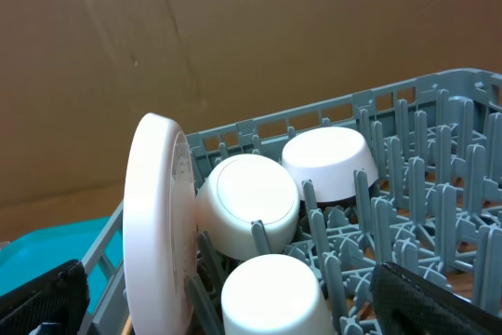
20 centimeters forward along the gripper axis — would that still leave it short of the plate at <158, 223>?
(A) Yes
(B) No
B
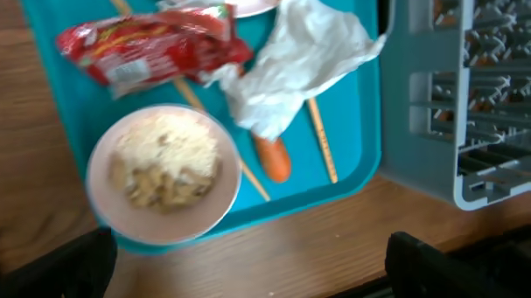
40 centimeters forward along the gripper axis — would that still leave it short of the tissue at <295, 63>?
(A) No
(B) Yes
A
